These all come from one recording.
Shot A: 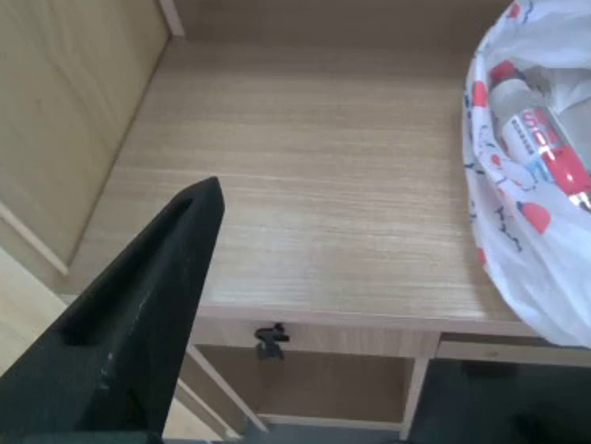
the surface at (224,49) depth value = 0.606 m
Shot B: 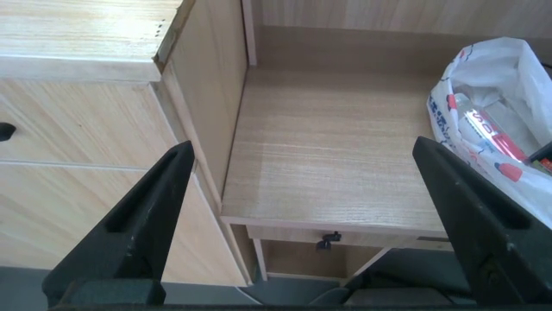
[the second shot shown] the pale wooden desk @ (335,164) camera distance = 0.453 m
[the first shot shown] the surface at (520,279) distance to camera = 0.378 m
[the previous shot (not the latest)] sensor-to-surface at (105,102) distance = 0.510 m
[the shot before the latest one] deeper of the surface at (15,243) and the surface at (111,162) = the surface at (111,162)
